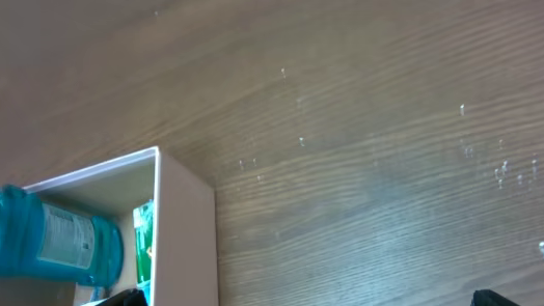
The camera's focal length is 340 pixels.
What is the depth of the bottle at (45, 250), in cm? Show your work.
Physical span ≈ 6.7 cm
Edge pixels: (43, 277), (51, 206)
Span in pixels = √((51 − 43)² + (277 − 206)²) = 71 px
Distance = focal length × physical span ÷ span in pixels = 340 × 6.7 ÷ 71 = 32.1 cm
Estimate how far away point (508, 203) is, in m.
0.296
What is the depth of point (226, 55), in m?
0.477
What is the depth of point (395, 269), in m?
0.301
